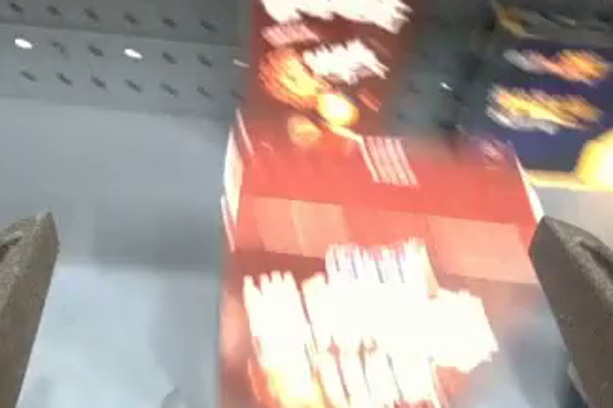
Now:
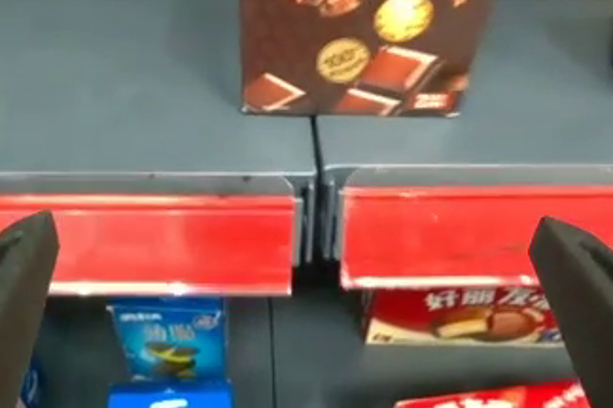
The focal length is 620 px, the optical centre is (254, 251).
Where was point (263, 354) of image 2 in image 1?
out of view
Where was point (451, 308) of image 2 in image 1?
out of view
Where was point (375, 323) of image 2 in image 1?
out of view
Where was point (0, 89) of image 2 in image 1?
out of view
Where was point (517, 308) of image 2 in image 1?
out of view
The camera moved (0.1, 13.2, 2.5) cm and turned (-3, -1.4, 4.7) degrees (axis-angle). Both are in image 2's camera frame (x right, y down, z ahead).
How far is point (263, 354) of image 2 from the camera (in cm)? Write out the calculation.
Same point in image 1: out of view, so can't triangulate
Depth ~ 66.8 cm
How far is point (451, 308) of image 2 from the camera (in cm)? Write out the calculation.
Same point in image 1: out of view, so can't triangulate
Depth ~ 63.2 cm
